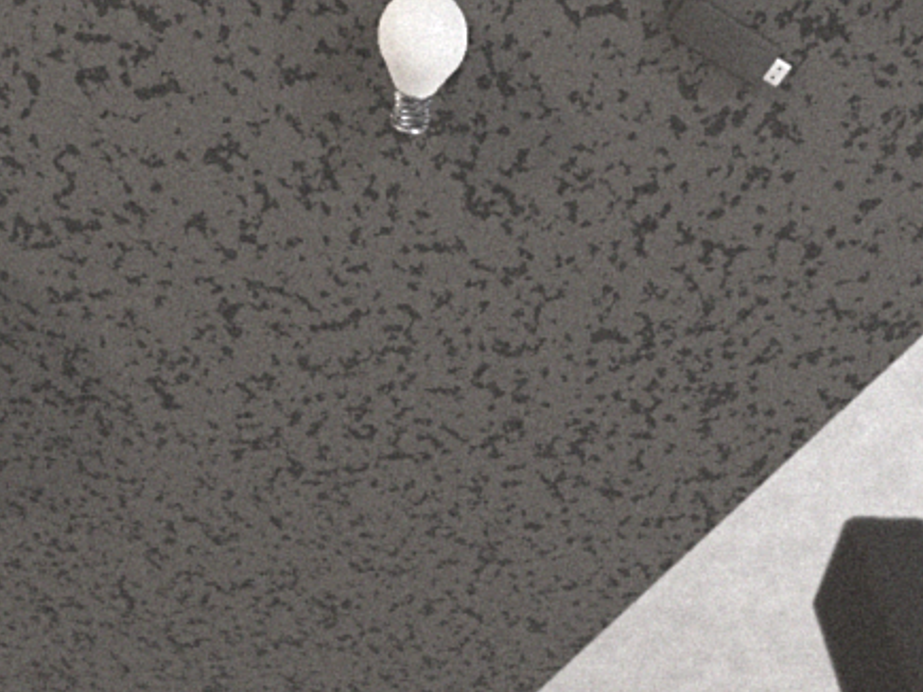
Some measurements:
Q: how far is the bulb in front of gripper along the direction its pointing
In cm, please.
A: 24.8 cm
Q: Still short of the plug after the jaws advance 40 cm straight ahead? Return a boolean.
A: False
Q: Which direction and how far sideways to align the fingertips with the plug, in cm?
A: Right by 9.6 cm
